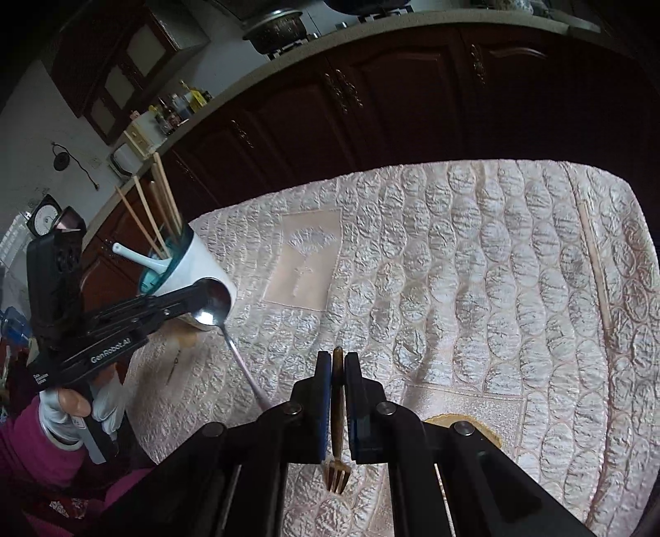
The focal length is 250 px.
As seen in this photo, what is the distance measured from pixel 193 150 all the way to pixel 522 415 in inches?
49.55

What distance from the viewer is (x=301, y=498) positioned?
16.1 cm

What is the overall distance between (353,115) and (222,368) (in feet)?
2.562

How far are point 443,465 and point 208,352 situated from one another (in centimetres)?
32.3

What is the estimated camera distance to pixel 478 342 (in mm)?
184

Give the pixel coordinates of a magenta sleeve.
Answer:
[25,450]

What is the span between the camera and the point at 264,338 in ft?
0.928

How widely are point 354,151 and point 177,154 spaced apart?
0.800m

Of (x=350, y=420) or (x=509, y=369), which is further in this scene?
(x=509, y=369)

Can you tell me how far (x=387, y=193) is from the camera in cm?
27.1

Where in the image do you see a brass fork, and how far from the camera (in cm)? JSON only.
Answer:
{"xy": [337, 413], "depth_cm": 10.9}

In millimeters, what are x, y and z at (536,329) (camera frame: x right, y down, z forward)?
(171, 33, 163)

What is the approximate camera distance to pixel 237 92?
61.2 centimetres

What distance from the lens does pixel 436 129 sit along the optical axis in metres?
0.631

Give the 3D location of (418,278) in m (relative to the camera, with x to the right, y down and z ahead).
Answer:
(0.084, -0.013, 0.241)

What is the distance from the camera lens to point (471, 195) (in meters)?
0.224

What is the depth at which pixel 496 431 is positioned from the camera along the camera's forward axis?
0.449 ft

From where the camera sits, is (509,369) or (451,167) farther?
(451,167)

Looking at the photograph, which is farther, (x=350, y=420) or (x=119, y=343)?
(x=119, y=343)

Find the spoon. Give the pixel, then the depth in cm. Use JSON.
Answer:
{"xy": [213, 304], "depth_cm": 20.5}
